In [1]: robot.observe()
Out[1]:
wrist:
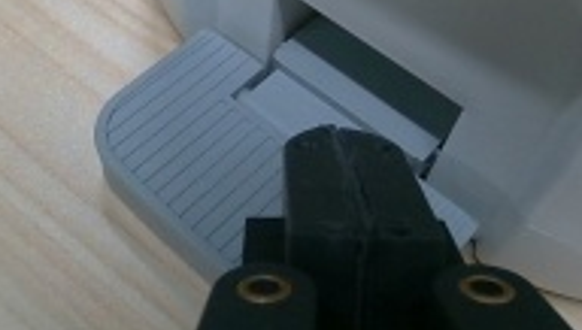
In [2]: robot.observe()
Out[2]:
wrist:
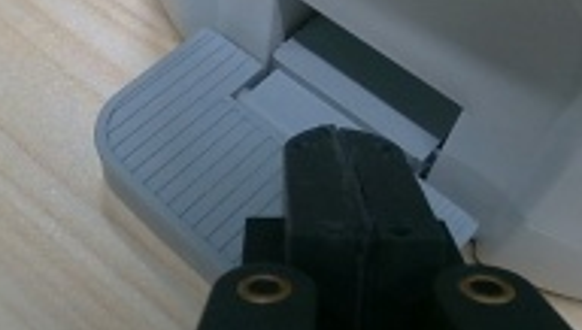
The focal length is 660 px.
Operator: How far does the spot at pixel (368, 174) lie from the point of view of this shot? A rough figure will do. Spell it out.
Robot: Eighty-nine millimetres.
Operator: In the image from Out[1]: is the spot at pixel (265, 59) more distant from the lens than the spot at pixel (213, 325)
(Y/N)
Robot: Y.
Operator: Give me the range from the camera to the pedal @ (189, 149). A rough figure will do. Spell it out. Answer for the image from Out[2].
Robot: One hundred twenty-one millimetres.
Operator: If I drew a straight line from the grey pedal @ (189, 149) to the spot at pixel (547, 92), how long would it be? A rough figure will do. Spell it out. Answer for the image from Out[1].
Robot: Sixty-two millimetres.
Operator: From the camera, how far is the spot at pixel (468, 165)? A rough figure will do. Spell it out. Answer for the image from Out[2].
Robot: One hundred twelve millimetres.
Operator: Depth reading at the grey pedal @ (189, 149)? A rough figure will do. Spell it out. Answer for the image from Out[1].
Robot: One hundred twenty-one millimetres.
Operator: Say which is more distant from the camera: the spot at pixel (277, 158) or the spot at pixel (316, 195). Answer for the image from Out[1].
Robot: The spot at pixel (277, 158).
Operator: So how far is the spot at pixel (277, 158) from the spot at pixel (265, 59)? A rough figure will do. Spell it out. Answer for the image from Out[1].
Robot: Twenty-three millimetres.
